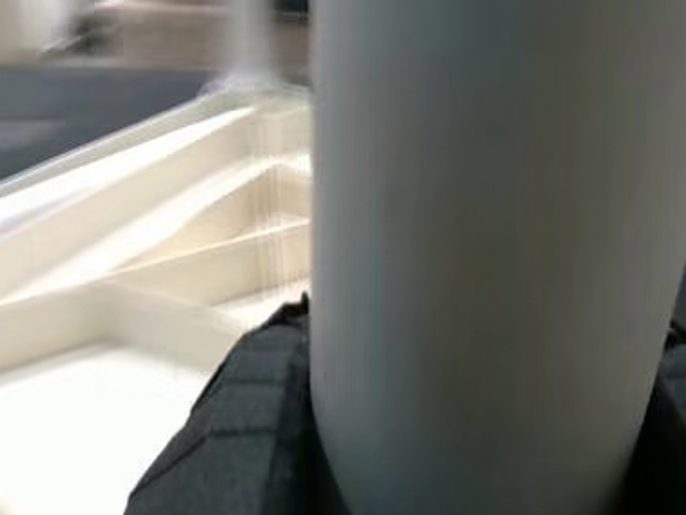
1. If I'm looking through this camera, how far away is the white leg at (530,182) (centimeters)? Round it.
5
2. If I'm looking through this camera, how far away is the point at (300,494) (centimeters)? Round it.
7
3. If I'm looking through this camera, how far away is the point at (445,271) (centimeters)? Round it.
6
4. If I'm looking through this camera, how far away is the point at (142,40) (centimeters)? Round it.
102
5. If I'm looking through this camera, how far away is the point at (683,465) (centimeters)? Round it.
7
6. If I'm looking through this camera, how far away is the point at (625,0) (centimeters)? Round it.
5
